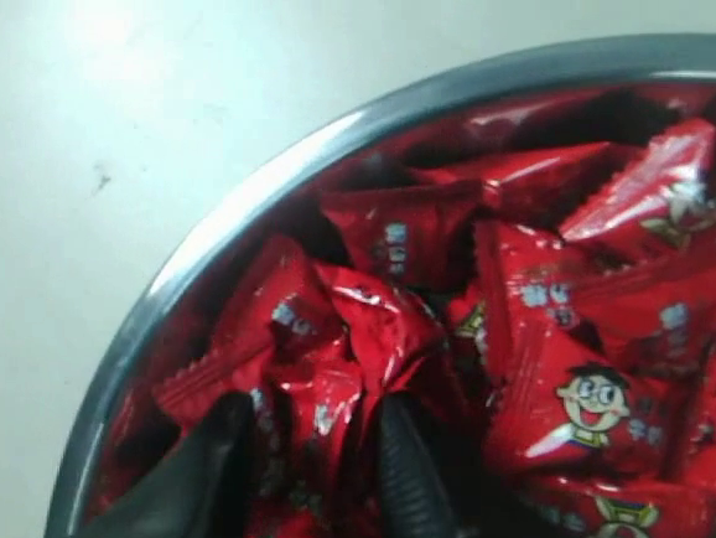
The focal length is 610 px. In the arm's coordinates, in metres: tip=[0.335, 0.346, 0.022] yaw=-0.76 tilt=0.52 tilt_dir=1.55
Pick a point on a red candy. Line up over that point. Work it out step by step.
Red candy: at (648, 211)
Where the gripper would land: (331, 425)
Gap right in the picture ≈ 0.059 m
Gap up in the picture ≈ 0.044 m
Picture right, in the arm's axes = (cos(yaw), sin(yaw)) = (cos(-0.76), sin(-0.76)) = (0.725, -0.689)
Picture up, in the arm's axes = (-sin(yaw), cos(yaw)) = (0.689, 0.725)
Move = gap right × picture right + gap up × picture up = 0.059 × (0.725, -0.689) + 0.044 × (0.689, 0.725) = (0.073, -0.009) m
Goal = tip + move = (0.335, 0.346) + (0.073, -0.009) = (0.408, 0.337) m
Length of the move = √(0.073² + (-0.009)²) = 0.074 m
Lined up to begin with (within 0.02 m)? 0.074 ≥ 0.02, so no
